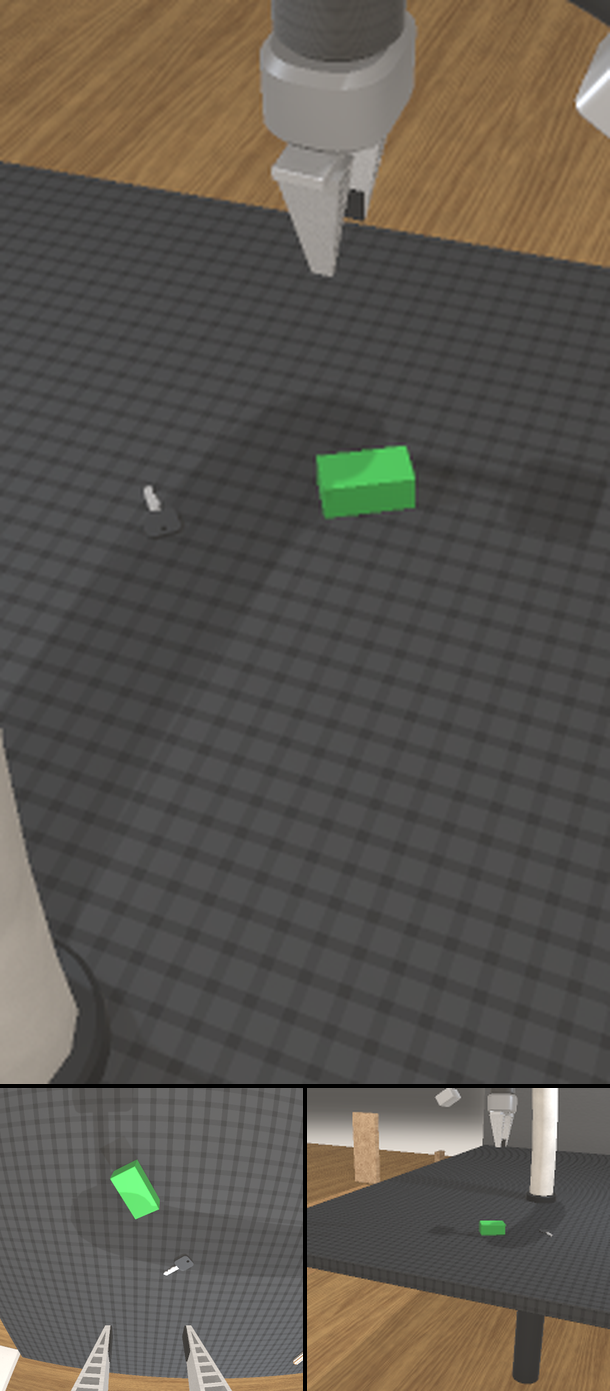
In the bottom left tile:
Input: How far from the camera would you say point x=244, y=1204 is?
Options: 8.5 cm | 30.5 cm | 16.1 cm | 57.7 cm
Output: 30.5 cm
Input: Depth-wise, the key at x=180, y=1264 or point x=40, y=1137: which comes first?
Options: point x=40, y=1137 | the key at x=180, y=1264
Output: point x=40, y=1137
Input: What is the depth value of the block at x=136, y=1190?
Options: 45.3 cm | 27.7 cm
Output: 27.7 cm
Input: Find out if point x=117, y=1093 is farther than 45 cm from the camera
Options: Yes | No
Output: No
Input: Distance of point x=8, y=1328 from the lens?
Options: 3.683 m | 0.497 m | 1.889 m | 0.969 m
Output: 0.497 m
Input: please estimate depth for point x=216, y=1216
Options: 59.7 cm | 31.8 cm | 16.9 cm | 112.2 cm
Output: 31.8 cm
